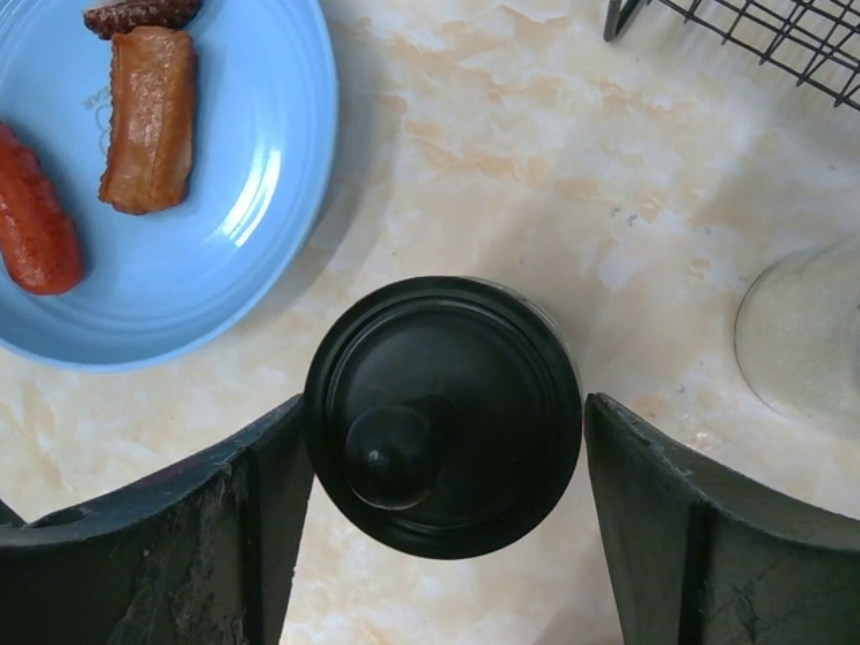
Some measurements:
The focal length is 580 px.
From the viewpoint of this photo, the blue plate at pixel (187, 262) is 24.4cm away.
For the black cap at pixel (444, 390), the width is 5.8cm.
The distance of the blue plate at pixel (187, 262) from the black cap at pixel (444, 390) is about 17.4cm.
